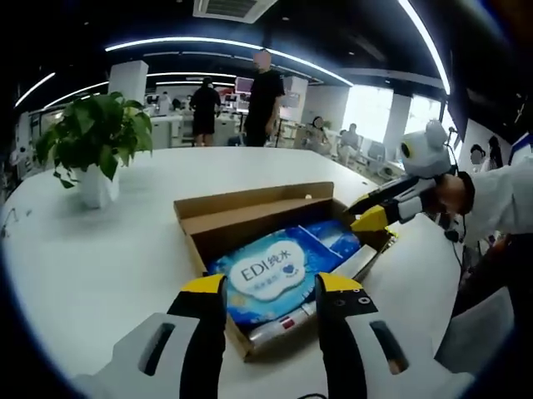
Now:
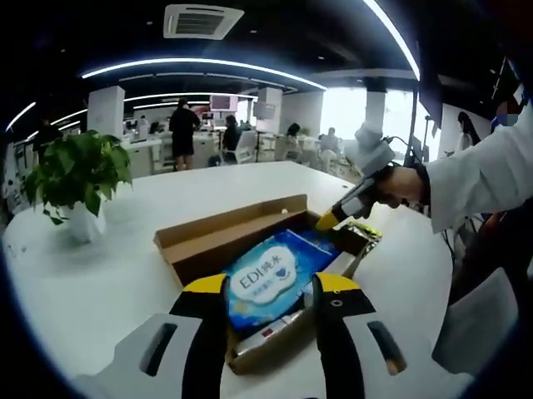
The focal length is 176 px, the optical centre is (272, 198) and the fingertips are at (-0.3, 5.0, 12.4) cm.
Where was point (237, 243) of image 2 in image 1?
[258, 223]
